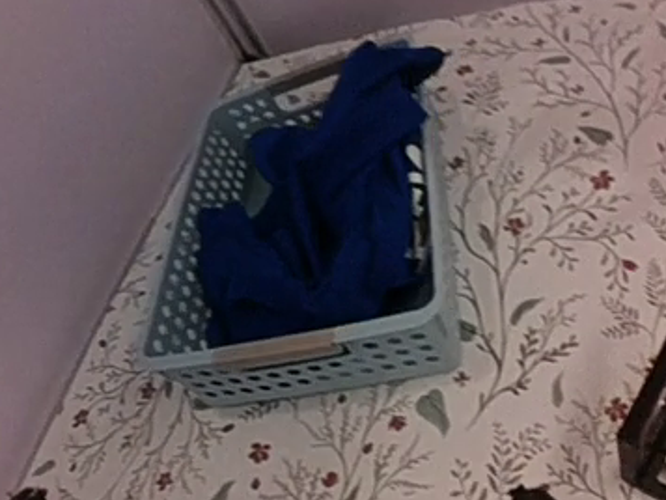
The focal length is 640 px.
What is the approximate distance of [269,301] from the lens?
424 millimetres

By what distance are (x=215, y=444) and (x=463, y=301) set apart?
8.05 inches

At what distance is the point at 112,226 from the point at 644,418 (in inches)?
21.17

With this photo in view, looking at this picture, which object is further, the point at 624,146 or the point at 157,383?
the point at 157,383

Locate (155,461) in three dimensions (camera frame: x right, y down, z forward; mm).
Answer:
(-133, 164, 457)

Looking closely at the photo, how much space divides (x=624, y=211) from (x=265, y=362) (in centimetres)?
26.6

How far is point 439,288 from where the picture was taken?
34.7 cm

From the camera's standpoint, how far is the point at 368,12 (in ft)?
2.50

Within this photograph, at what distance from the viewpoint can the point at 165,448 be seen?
46.2cm

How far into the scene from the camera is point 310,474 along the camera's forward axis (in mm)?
399

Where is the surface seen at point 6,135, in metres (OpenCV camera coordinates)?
(-0.300, -0.103, 0.526)

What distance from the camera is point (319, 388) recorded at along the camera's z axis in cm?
42.7

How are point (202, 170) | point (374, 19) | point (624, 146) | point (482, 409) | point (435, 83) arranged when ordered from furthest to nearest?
point (374, 19) → point (435, 83) → point (202, 170) → point (624, 146) → point (482, 409)

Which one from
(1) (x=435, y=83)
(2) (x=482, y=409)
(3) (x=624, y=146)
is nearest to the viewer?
(2) (x=482, y=409)

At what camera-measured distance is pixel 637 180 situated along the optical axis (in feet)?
1.41

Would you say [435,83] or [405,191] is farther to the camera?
[435,83]

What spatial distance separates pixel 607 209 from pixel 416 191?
0.14m

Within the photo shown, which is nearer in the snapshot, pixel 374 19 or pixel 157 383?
pixel 157 383

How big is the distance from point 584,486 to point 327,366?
17.4 centimetres

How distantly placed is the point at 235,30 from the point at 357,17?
0.17 metres

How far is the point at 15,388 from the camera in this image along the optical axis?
52.5 cm

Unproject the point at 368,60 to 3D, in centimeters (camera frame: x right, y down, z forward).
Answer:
(2.6, -13.1, 42.9)

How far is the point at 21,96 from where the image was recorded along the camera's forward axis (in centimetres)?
54.0
